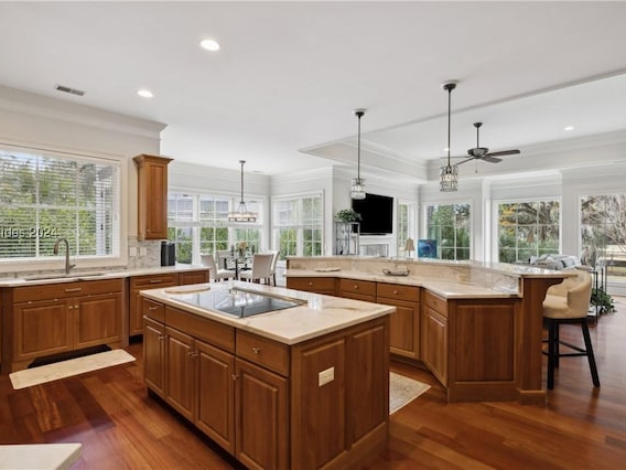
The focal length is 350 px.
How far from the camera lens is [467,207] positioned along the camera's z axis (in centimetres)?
924

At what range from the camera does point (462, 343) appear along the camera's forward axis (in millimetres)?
2815

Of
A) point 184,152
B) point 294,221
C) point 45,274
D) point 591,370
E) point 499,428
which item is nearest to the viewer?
point 499,428

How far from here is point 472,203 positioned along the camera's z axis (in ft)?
29.8

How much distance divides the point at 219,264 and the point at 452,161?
19.4 ft

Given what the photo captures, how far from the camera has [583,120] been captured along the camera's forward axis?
5.30 meters

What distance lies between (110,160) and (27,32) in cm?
195

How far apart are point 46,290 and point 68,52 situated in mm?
2297

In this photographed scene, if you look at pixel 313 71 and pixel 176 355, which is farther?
pixel 313 71

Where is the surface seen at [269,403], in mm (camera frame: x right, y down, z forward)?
(-217, 847, 1762)

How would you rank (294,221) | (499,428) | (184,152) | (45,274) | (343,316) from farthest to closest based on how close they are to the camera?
1. (294,221)
2. (184,152)
3. (45,274)
4. (499,428)
5. (343,316)

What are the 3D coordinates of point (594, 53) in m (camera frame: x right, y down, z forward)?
(2.34, -1.51, 2.81)

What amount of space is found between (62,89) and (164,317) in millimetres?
2893

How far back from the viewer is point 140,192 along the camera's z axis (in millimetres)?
4766

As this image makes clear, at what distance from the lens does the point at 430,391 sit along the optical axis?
9.84ft

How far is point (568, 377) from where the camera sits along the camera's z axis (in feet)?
10.6

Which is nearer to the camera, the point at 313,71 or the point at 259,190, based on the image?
the point at 313,71

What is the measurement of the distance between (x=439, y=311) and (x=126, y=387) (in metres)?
2.85

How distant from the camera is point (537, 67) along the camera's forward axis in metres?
3.09

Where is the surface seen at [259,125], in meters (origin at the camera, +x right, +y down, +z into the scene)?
(-0.75, -1.55, 4.94)

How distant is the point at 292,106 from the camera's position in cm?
420

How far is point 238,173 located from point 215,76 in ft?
16.8

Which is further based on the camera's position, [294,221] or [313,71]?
[294,221]
